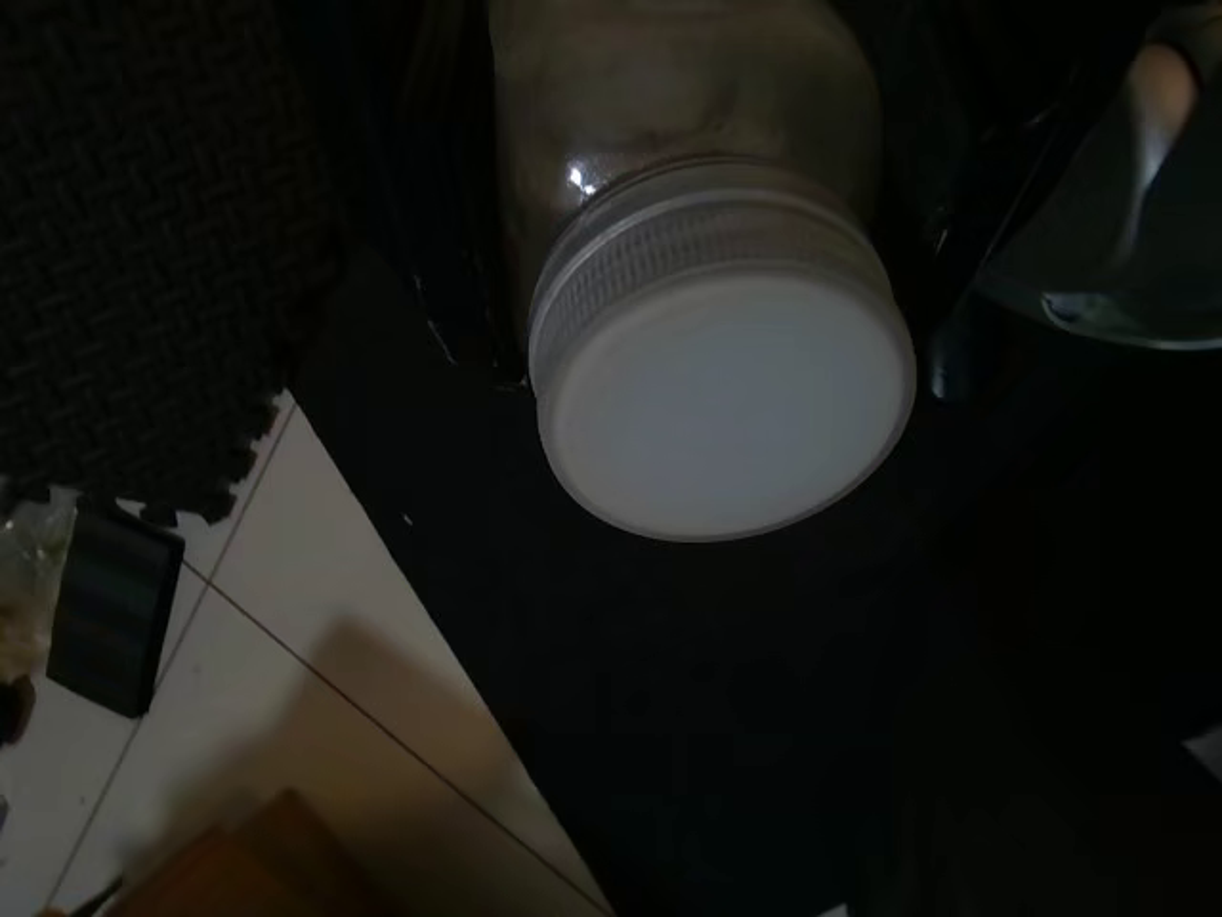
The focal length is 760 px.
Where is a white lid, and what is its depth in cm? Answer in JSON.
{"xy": [722, 367], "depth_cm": 6.4}
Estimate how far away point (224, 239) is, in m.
0.61
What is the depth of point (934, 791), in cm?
56.4
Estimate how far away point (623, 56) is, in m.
0.07
